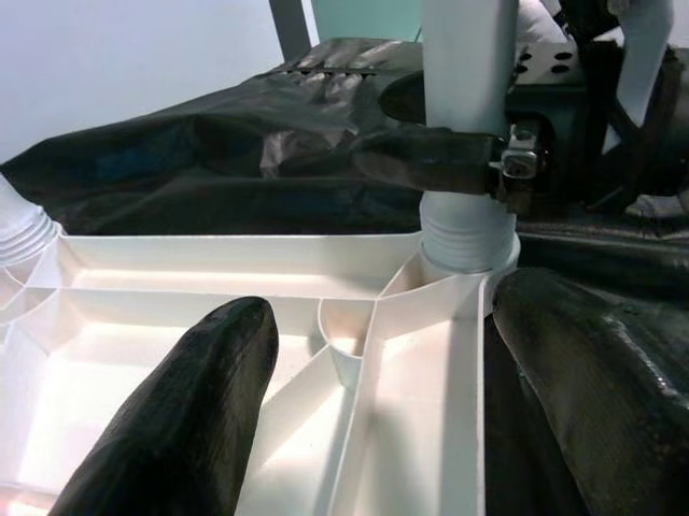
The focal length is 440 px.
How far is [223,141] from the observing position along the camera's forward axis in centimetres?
37.7

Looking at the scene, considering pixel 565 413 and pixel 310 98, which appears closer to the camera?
pixel 565 413

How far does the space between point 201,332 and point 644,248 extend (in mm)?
230

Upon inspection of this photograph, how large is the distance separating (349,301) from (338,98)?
31.0 cm

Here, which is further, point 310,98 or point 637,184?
point 310,98

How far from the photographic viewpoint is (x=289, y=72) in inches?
21.53

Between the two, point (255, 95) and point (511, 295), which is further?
point (255, 95)

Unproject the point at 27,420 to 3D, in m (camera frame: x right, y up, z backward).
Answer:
(-0.146, -0.075, -0.198)

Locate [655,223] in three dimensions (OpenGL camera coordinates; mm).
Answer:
(169, 20, -235)

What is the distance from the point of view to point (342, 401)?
0.189 meters

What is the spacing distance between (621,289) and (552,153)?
0.343 feet

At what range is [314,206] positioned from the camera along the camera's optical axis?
0.297 m

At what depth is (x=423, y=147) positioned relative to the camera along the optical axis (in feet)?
0.573

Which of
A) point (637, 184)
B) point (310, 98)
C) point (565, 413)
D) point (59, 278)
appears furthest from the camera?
point (310, 98)

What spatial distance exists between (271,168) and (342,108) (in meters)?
0.122

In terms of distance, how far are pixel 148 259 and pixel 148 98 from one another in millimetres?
358

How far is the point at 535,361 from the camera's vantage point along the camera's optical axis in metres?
0.083

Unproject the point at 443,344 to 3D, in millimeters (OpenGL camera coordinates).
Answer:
(44, -39, -200)

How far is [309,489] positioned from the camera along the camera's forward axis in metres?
0.161

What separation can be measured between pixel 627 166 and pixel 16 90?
520 millimetres

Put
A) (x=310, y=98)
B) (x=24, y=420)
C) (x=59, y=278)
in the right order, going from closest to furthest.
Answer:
1. (x=24, y=420)
2. (x=59, y=278)
3. (x=310, y=98)

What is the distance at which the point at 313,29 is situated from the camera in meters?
0.710

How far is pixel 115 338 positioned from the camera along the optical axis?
0.236 meters
